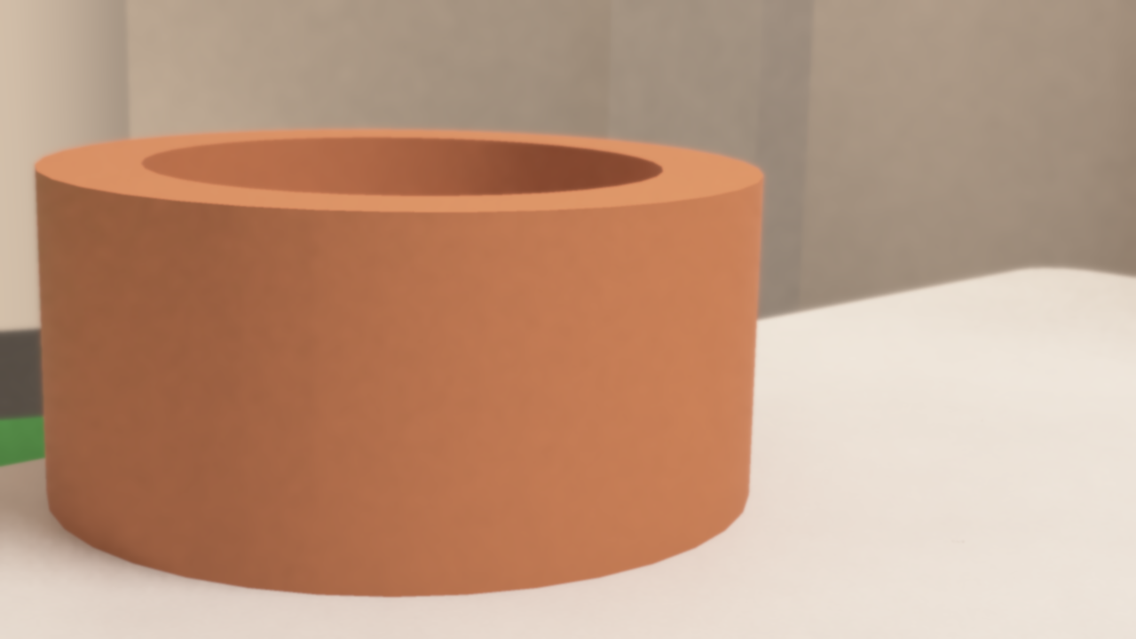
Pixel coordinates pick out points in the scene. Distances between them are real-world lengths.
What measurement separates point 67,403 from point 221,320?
34mm

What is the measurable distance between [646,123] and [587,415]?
3065 mm

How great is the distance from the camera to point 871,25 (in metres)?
3.72

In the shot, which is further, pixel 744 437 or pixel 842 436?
pixel 842 436

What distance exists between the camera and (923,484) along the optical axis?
0.884ft

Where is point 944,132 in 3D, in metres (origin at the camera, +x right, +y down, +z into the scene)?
(0.785, -0.389, 3.643)

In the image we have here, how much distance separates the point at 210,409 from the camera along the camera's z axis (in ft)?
0.71

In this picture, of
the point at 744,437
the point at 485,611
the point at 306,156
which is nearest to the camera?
the point at 485,611

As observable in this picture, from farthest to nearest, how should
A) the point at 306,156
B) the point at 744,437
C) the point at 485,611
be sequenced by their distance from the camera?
the point at 306,156, the point at 744,437, the point at 485,611

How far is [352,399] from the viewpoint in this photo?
0.21m

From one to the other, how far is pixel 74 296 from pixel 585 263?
0.07m

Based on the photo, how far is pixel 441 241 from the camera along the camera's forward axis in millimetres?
208

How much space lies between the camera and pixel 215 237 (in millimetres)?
211

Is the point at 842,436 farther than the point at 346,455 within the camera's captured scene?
Yes

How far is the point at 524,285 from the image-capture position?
8.34 inches

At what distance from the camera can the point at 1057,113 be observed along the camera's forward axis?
3476 mm

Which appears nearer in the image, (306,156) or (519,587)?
(519,587)

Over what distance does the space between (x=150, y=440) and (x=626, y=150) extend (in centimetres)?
9.7

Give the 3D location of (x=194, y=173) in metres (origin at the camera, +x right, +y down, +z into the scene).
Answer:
(-0.058, -0.023, 0.274)

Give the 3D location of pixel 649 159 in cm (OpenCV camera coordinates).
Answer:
(1.3, -2.5, 27.0)

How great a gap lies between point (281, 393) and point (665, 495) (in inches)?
2.08

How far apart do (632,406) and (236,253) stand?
53mm

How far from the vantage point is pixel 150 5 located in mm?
5315
